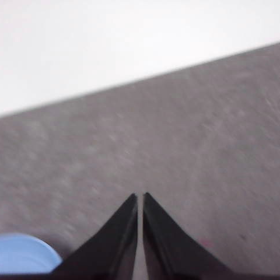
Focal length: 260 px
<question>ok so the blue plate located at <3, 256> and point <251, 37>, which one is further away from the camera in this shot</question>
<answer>Point <251, 37></answer>
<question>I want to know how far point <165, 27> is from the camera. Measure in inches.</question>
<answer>24.9 in</answer>
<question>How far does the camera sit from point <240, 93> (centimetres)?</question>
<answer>50.4 cm</answer>
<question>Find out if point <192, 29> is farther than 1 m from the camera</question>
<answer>No</answer>
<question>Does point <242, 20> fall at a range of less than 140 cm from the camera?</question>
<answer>Yes</answer>
